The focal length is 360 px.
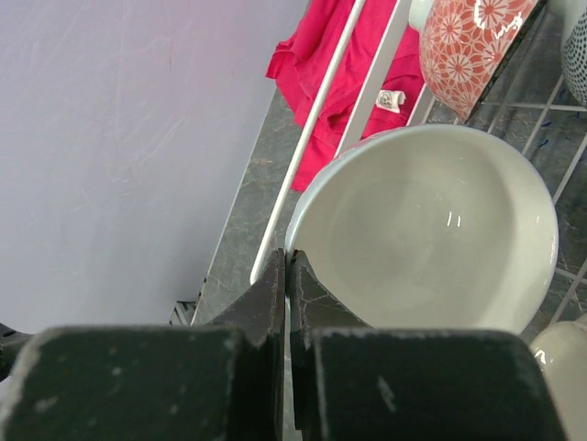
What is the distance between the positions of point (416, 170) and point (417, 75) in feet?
0.618

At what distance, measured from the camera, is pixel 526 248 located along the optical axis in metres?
0.166

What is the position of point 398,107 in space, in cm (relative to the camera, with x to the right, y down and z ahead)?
(9.2, -10.0, 31.2)

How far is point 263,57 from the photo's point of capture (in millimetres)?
589

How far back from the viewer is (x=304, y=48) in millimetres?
460

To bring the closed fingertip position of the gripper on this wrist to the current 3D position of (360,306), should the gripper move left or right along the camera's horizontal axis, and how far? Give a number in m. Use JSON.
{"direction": "right", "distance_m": 0.036}

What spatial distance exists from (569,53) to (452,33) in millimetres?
46

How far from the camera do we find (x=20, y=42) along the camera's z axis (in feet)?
1.456

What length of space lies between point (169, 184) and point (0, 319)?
12.94 inches

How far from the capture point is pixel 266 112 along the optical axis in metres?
0.617

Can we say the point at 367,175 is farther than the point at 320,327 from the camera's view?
Yes

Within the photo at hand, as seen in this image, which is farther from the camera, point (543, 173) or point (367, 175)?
point (543, 173)

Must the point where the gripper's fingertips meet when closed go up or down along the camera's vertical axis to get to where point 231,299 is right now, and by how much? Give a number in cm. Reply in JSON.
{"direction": "down", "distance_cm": 9.9}

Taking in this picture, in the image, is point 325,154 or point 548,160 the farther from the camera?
point 325,154

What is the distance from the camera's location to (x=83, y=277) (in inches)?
23.33

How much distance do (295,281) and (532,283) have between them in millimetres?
123

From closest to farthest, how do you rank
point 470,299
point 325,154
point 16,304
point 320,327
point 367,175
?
point 320,327
point 367,175
point 470,299
point 325,154
point 16,304

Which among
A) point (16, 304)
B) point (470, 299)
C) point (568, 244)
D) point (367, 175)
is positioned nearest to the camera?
point (367, 175)

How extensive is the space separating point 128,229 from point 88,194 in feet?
0.278

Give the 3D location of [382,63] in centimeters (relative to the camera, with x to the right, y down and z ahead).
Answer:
(5.7, -10.2, 23.0)

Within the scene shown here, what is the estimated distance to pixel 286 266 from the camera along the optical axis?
0.126 m

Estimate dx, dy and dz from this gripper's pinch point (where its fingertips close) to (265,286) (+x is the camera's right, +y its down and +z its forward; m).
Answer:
(-0.006, 0.002, -0.046)

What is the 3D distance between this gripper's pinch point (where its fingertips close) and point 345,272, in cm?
4.1

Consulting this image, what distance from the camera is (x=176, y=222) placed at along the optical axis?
0.636 meters

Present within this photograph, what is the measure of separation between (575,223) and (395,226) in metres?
0.124

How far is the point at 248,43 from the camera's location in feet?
1.884

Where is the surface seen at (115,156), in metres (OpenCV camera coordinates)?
(-0.276, -0.100, 0.550)
